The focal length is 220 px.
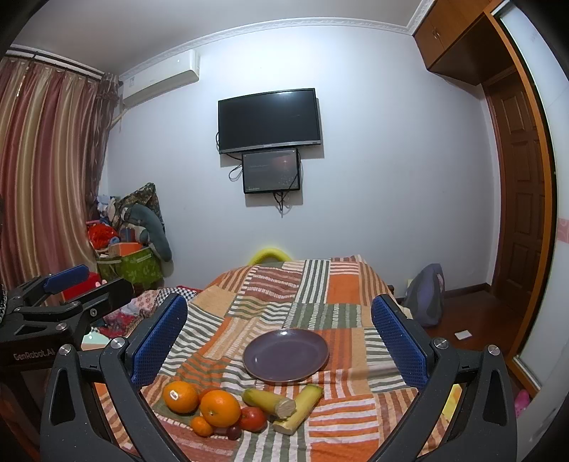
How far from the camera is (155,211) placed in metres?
1.638

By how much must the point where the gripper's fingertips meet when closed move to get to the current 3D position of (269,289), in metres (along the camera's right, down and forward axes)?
(-0.031, 0.153, 0.627)

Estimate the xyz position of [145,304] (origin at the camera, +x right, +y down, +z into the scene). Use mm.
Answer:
(-734, 382, 1014)

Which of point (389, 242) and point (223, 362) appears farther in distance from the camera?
point (389, 242)

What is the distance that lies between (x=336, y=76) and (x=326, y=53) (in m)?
0.251

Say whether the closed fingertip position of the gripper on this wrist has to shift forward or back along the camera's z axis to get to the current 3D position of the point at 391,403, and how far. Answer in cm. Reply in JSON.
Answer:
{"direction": "forward", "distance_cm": 12.8}

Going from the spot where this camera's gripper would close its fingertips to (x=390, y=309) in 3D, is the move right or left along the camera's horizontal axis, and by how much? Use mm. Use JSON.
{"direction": "right", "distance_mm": 57}

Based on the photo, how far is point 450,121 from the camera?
1.221 m

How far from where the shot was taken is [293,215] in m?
1.555

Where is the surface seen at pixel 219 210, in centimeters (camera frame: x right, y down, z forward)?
(-44.2, -19.1, 162.0)

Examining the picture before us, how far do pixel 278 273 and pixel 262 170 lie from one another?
33.46 inches

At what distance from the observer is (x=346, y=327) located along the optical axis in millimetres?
548

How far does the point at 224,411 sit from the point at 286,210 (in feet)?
4.585

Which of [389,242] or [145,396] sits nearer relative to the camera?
[145,396]

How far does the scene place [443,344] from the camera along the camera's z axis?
64 millimetres

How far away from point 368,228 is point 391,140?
2.243 ft

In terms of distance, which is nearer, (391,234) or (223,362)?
(223,362)

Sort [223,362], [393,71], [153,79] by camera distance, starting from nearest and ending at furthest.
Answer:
[223,362] < [393,71] < [153,79]

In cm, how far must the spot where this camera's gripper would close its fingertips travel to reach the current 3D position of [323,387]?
34.3

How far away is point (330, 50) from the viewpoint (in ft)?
4.143

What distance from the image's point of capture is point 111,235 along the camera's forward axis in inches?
55.78

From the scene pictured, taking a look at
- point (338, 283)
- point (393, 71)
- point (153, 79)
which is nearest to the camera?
point (338, 283)

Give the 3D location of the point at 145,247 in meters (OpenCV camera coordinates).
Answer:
(-1.079, 0.096, 1.560)

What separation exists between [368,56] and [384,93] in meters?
0.378

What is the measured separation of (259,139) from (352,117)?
0.698 meters

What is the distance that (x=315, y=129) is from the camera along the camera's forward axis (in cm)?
135.9

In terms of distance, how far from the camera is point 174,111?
1521 millimetres
